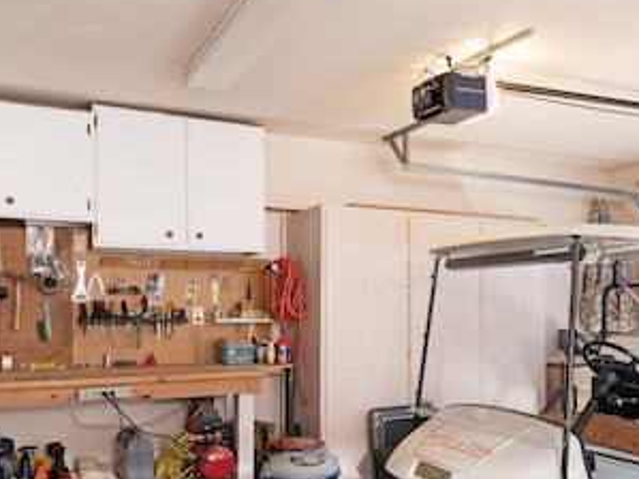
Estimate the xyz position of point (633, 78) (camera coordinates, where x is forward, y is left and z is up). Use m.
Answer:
(3.83, -1.83, 0.93)

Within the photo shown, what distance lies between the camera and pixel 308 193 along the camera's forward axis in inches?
204

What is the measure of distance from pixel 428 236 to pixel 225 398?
1.85 meters

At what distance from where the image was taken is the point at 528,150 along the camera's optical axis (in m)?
5.61

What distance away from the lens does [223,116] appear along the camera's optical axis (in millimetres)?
4689

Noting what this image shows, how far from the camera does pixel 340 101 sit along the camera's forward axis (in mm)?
4317

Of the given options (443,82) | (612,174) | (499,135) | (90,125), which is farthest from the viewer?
(612,174)

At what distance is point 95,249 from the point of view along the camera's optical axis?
4.28 m

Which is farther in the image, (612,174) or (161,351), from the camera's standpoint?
(612,174)

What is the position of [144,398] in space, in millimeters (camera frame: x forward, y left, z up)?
(4271, 1115, -1029)

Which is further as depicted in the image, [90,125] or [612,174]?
[612,174]

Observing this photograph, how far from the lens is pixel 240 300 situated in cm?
480

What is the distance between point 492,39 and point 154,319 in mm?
2714

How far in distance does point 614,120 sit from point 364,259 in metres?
2.03

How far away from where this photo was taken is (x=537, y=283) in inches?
204

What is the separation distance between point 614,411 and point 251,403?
2.33 metres

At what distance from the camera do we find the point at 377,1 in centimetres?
294

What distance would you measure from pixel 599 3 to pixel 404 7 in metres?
0.84

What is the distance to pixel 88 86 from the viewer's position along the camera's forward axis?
406 centimetres

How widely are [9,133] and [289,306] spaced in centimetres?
200

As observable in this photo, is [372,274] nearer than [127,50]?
No

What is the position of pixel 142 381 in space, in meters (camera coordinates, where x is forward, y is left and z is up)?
(3.88, 1.02, -0.83)

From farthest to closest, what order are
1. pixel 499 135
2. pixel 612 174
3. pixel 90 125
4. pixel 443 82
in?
pixel 612 174 → pixel 499 135 → pixel 90 125 → pixel 443 82
